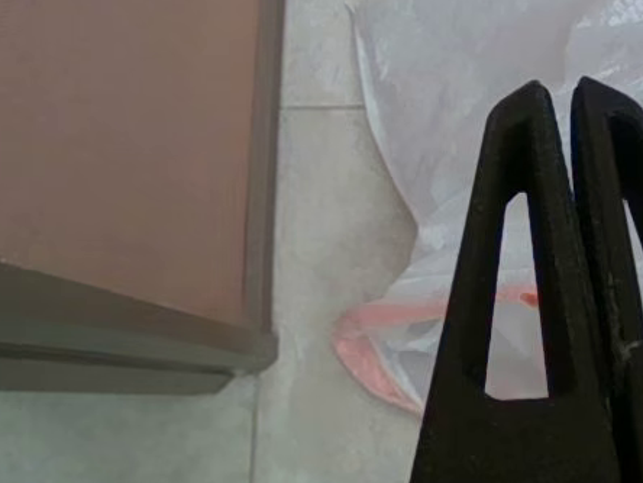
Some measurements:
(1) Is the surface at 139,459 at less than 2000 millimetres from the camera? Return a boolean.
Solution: true
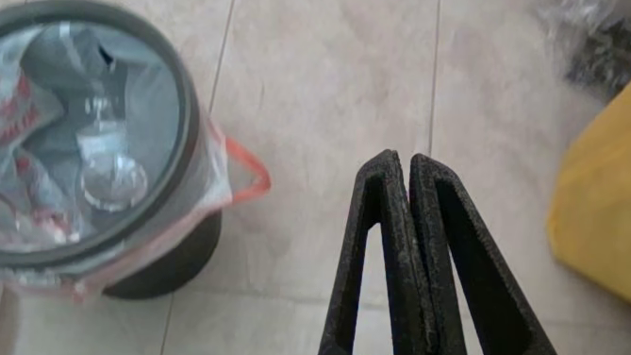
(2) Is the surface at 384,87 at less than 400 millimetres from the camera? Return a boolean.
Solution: false
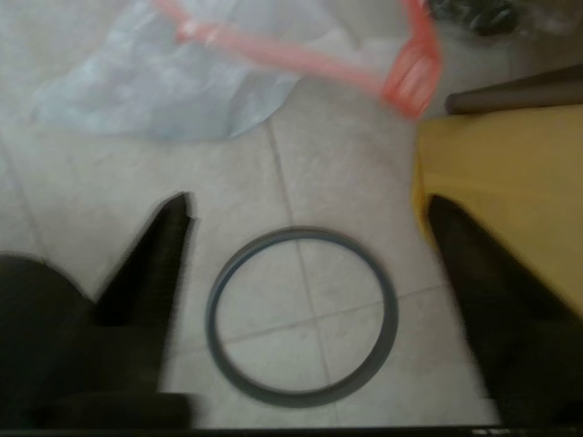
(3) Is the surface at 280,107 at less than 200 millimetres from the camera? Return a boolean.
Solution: false
